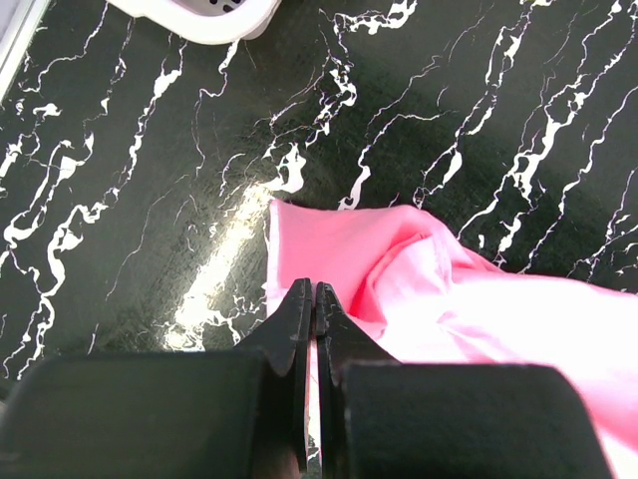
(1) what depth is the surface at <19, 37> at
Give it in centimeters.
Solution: approx. 31.3 centimeters
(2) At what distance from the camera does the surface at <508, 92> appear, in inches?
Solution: approx. 11.8 inches
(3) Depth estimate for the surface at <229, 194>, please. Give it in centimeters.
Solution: approx. 31.9 centimeters
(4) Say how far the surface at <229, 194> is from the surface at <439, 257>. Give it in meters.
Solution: approx. 0.173 meters
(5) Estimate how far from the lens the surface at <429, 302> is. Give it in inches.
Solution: approx. 10.9 inches
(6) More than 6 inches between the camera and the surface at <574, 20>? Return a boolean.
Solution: true
